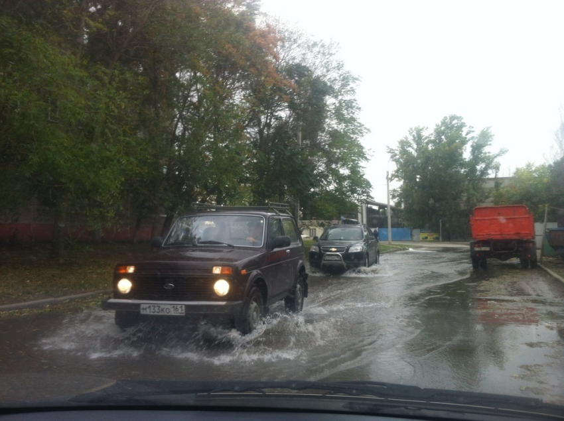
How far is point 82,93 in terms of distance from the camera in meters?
12.9

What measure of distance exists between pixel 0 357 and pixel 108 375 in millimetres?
1809

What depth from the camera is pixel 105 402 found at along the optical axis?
10.2ft

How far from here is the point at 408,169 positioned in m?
58.8

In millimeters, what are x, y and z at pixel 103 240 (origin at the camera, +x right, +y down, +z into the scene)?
(-8708, 1492, 26453)

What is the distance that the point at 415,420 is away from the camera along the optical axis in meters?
2.74

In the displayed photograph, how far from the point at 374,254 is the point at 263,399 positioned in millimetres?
18253

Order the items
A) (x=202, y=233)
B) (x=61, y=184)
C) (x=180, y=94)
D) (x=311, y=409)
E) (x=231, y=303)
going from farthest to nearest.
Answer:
(x=180, y=94), (x=61, y=184), (x=202, y=233), (x=231, y=303), (x=311, y=409)

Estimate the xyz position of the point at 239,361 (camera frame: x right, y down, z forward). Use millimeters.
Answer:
(-494, 1747, 6250)

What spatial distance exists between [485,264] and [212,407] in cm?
1854

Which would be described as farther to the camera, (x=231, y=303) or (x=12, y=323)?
(x=12, y=323)

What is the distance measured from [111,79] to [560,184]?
64.3 feet

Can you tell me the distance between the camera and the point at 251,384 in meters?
3.55

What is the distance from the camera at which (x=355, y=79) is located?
27703 millimetres

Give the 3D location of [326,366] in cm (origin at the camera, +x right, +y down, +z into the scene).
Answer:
(50, 176, 611)

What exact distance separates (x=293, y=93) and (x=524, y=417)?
909 inches

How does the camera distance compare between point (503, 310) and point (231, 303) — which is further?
point (503, 310)

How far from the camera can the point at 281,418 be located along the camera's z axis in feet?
9.14

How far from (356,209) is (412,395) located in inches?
1192

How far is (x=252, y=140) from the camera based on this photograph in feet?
87.0

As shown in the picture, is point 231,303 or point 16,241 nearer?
point 231,303

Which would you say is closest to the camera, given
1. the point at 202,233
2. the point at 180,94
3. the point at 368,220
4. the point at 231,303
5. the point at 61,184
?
the point at 231,303

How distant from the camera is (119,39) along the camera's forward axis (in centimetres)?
1653
